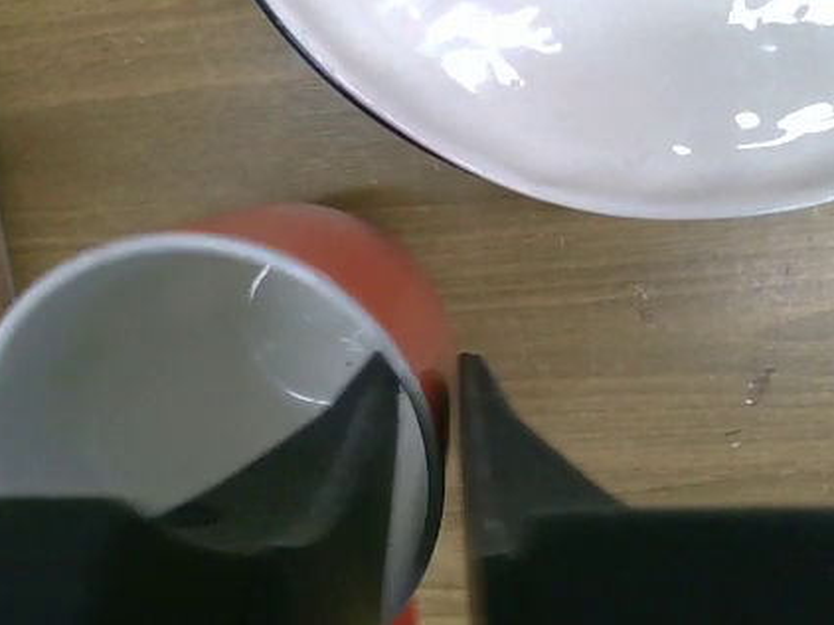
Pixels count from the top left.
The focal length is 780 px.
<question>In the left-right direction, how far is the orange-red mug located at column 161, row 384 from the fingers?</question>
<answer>left 6.2 centimetres</answer>
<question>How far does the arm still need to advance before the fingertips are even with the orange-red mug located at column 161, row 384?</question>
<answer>1.2 centimetres</answer>
